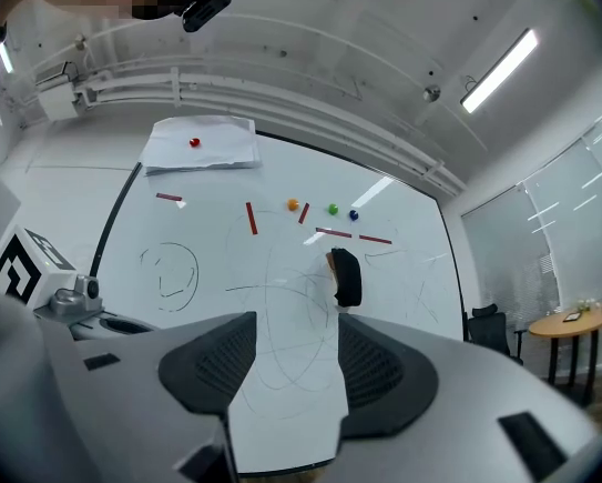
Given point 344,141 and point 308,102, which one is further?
point 344,141

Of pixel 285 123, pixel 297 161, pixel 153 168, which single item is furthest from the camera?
pixel 285 123

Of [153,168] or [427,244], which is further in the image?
[427,244]

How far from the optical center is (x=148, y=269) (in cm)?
25.1

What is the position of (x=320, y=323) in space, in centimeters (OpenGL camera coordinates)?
(4.3, -17.4, -33.7)

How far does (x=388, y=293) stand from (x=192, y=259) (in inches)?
18.95

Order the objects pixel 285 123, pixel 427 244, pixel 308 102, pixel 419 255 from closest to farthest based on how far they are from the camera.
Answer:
pixel 419 255, pixel 427 244, pixel 308 102, pixel 285 123

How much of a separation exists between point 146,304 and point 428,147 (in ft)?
10.447

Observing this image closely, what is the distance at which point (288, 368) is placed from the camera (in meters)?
0.285

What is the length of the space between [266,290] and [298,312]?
0.262ft

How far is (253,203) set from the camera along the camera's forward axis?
374 mm

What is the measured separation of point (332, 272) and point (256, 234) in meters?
0.192

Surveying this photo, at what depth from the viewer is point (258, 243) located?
0.348 metres

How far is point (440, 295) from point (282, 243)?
0.605m

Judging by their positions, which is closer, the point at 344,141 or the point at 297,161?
the point at 297,161

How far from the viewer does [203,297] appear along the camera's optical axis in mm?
277

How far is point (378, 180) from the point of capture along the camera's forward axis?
1.919 feet

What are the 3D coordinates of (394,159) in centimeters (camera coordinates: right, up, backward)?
(112.3, 96.3, -172.6)

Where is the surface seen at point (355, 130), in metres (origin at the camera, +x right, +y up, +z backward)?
(0.566, 1.121, -1.464)

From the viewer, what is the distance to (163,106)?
1.070 m

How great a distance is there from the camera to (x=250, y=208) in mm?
367

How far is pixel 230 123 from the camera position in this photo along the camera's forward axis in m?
0.424

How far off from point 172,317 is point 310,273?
0.290m
